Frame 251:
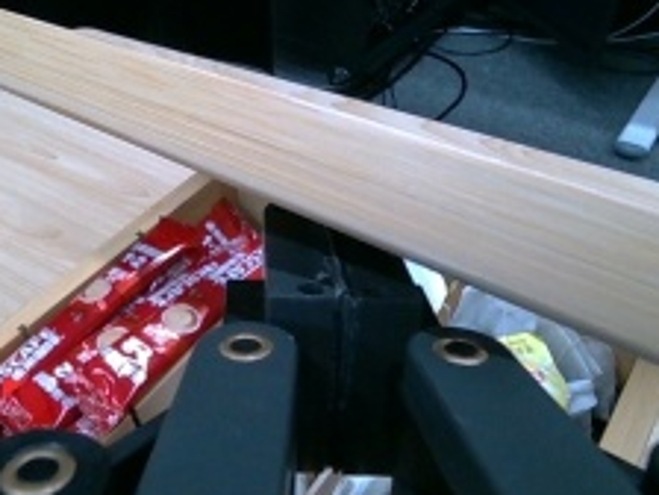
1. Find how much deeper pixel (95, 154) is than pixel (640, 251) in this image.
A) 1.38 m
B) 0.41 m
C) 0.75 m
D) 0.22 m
B)
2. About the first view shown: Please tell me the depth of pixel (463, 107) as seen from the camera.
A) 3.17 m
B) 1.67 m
B)
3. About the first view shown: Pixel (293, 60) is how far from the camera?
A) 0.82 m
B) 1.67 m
B)
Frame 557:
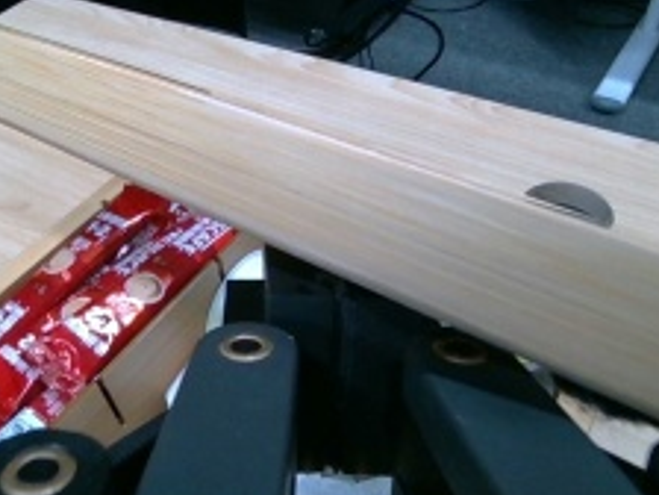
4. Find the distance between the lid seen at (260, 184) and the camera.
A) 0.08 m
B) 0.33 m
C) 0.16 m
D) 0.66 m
A)
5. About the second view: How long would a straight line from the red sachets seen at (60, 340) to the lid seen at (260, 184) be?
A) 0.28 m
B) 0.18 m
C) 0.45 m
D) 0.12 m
B)
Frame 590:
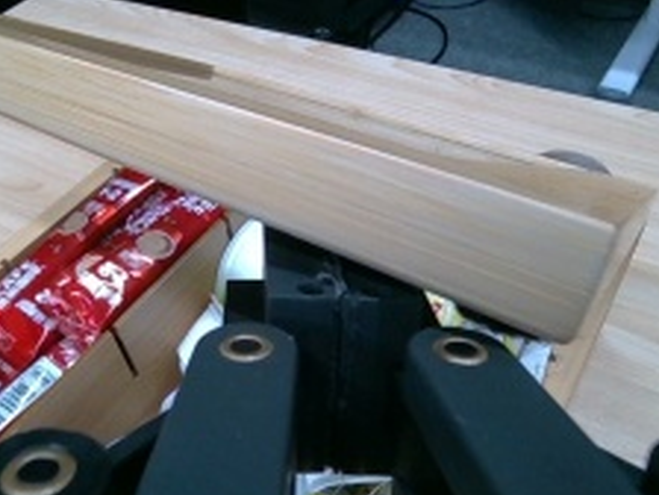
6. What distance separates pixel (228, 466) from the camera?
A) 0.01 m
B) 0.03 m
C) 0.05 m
C)
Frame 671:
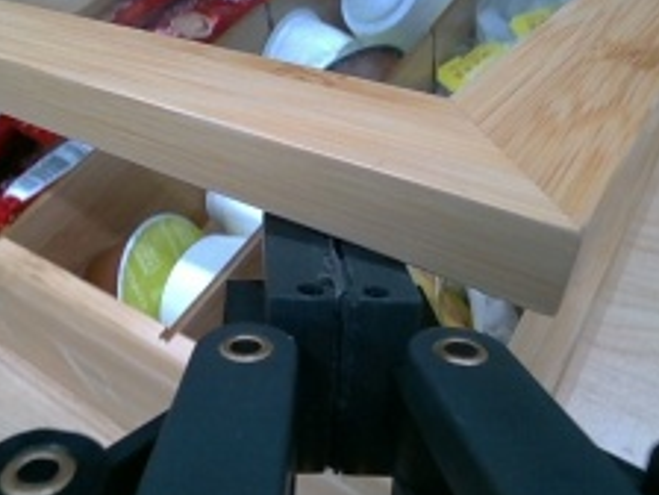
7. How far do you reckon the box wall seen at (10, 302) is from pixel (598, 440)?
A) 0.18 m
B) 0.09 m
A)
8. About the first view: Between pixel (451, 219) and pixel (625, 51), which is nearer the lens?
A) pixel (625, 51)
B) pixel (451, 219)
B)
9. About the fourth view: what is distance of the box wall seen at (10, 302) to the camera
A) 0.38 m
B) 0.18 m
B)
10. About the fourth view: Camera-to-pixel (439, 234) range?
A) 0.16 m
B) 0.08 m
B)
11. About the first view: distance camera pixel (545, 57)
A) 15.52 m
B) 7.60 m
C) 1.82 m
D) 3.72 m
C)
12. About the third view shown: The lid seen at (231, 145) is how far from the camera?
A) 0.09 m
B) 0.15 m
A)
